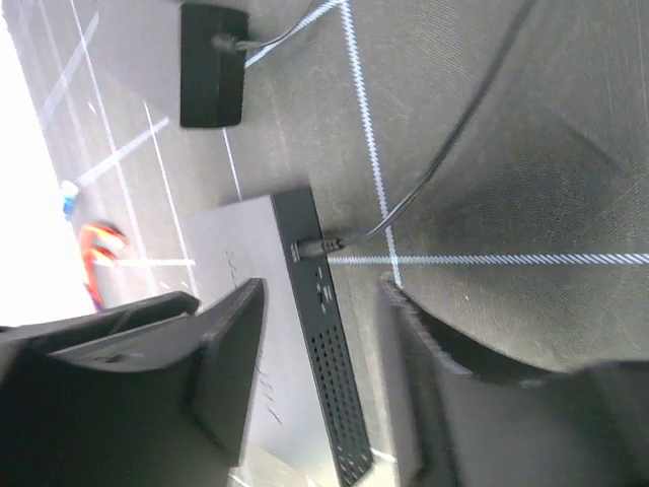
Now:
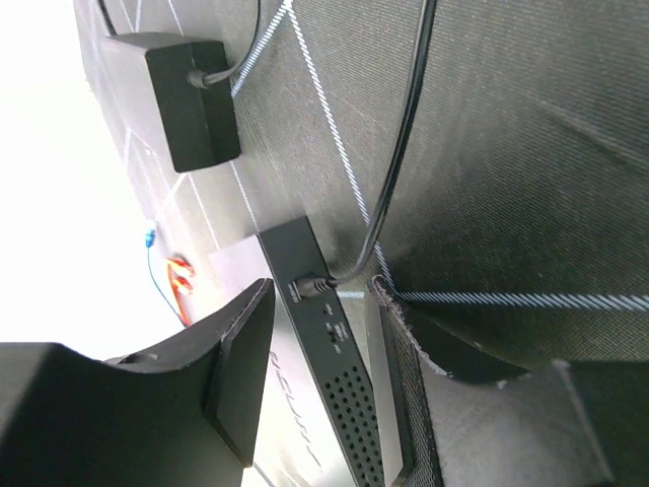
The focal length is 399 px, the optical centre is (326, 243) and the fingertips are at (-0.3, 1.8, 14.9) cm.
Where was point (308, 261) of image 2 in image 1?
[307, 227]
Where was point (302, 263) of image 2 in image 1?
[302, 228]
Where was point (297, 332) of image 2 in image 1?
[295, 289]
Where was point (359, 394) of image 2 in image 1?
[336, 351]
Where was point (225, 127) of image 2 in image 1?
[233, 94]
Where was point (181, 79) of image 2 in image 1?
[205, 39]
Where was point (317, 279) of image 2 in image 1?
[326, 240]
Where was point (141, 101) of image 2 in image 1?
[149, 50]
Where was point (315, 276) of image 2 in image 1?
[318, 240]
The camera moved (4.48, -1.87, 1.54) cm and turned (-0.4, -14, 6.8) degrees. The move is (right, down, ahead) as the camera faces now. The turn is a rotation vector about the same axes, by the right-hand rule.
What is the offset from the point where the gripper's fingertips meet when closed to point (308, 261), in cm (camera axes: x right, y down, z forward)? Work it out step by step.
Match in image 1: (307, 227)
Lens distortion: small
Without the rotation = (307, 227) rotated by (0.4, 14, -6.8) degrees = (403, 220)
Parallax in x = 403 − 308 = 95 px
Pixels from centre = 403 − 326 = 77 px
Depth = (focal length × move right − pixels from centre × move ahead) ÷ parallax = (399 × 4.48 − 77 × 1.54) ÷ 95 = (1787.52 − 118.58) ÷ 95 = 1668.94 ÷ 95 = 17.6 cm
Right of the camera = (x − centre x) × depth ÷ focal length = (308 − 326) × 17.6 ÷ 399 = -0.8 cm
Down from the camera = (y − centre y) × depth ÷ focal length = (261 − 243) × 17.6 ÷ 399 = 0.8 cm
Offset = (right, down, depth) − fingertips = (-0.8, 0.8, 17.6) − (-0.3, 1.8, 14.9) = (-0.5, -1.0, 2.7) cm
Would the fingertips close on that exact spot? no
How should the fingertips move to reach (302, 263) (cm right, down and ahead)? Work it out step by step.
Match in image 1: (302, 228)
Lens distortion: small
Without the rotation = (302, 228) rotated by (0.4, 14, -6.8) degrees = (398, 222)
Parallax in x = 398 − 302 = 96 px
Pixels from centre = 398 − 326 = 72 px
Depth = (focal length × move right − pixels from centre × move ahead) ÷ parallax = (399 × 4.48 − 72 × 1.54) ÷ 96 = (1787.52 − 110.88) ÷ 96 = 1676.64 ÷ 96 = 17.5 cm
Right of the camera = (x − centre x) × depth ÷ focal length = (302 − 326) × 17.5 ÷ 399 = -1.1 cm
Down from the camera = (y − centre y) × depth ÷ focal length = (263 − 243) × 17.5 ÷ 399 = 0.9 cm
Offset = (right, down, depth) − fingertips = (-1.1, 0.9, 17.5) − (-0.3, 1.8, 14.9) = (-0.8, -0.9, 2.6) cm
Would the fingertips close on that exact spot? no
